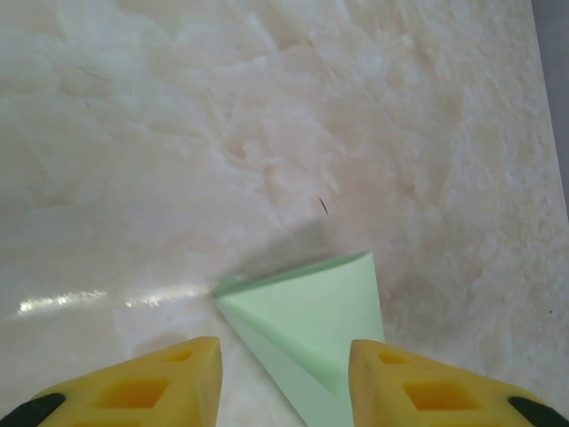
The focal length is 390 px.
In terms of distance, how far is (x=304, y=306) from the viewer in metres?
0.181

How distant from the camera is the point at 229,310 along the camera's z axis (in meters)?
0.170

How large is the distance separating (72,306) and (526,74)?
0.577m

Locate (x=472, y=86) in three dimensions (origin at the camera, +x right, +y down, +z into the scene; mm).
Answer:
(191, -129, 391)

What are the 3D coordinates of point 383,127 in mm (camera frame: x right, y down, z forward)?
(72, -62, 281)

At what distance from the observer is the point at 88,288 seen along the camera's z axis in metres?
0.145

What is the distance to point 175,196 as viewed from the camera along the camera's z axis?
17.3 cm

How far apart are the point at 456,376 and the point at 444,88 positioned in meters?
0.334

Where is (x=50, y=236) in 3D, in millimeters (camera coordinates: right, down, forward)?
(-86, 8, 140)

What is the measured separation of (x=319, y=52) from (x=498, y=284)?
0.276 meters

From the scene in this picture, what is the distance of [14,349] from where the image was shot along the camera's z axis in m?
0.128

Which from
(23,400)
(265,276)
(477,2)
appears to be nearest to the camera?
(23,400)

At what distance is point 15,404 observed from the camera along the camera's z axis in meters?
0.126

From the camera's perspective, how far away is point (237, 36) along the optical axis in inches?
8.14

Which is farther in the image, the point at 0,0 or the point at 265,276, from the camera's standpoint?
the point at 265,276

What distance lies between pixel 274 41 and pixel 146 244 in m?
0.139

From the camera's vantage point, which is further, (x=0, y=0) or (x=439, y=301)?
(x=439, y=301)

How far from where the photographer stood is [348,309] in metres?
0.194

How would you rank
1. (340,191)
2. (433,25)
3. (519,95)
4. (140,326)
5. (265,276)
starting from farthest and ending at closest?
(519,95) → (433,25) → (340,191) → (265,276) → (140,326)

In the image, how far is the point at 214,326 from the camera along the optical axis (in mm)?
176

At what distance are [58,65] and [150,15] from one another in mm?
51

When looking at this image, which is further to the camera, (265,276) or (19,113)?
(265,276)

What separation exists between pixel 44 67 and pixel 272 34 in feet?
0.409
